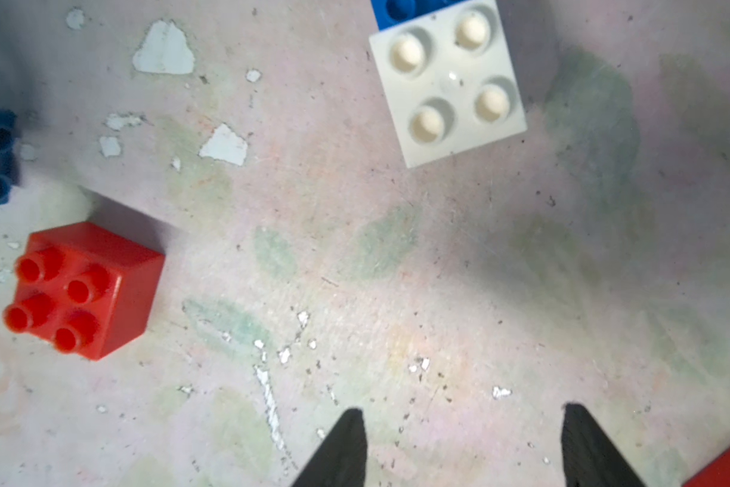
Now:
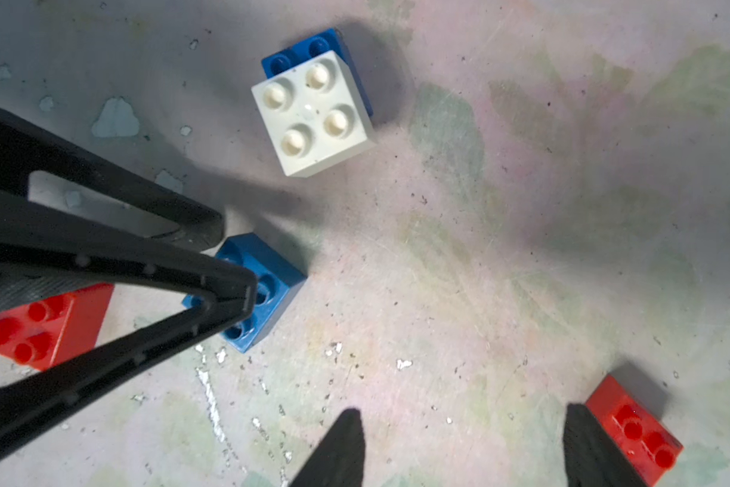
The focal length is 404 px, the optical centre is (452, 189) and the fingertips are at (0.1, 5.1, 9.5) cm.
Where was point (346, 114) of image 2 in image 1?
[506, 93]
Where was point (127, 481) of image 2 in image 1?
[171, 475]
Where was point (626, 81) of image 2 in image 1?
out of view
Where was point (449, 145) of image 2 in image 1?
[594, 134]
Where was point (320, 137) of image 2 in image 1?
[463, 120]
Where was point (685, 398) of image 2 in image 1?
out of view
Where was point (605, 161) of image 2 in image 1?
out of view
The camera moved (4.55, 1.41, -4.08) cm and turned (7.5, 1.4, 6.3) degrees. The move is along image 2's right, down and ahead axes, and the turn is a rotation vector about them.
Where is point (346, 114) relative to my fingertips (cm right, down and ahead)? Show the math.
Same point in image 1: (506, 93)
Lens distortion: small
Corrected for the turn = (506, 93) rotated by (-7.5, -1.4, -6.3) degrees = (487, 143)
Disparity in x = 487 - 346 = 141 px
Pixels from centre = 487 - 452 = 35 px
Depth = (focal length * move right - pixels from centre * move ahead) / disparity = (404 * 4.55 - 35 * (-4.08)) / 141 = (1838.2 - (-142.8)) / 141 = 1981 / 141 = 14.0 cm
Right of the camera ≈ -3.7 cm
Down from the camera ≈ -2.4 cm
From the fingertips = (right, down, depth) - fingertips = (-3.7, -2.4, 14.0) - (0.1, 5.1, 9.5) = (-3.8, -7.5, 4.5) cm
Between the fingers? no
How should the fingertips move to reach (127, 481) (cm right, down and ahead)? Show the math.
Same point in image 1: (171, 475)
Lens distortion: small
Corrected for the turn = (171, 475) rotated by (-7.5, -1.4, -6.3) degrees = (162, 605)
Disparity in y = 605 - 481 = 124 px
Pixels from centre = 605 - 189 = 416 px
Depth = (focal length * move down - pixels from centre * move ahead) / disparity = (404 * 1.41 - 416 * (-4.08)) / 124 = (569.64 - (-1697.28)) / 124 = 2266.92 / 124 = 18.3 cm
Right of the camera ≈ -14.8 cm
Down from the camera ≈ 12.3 cm
From the fingertips = (right, down, depth) - fingertips = (-14.8, 12.3, 18.3) - (0.1, 5.1, 9.5) = (-14.9, 7.2, 8.8) cm
Between the fingers? no
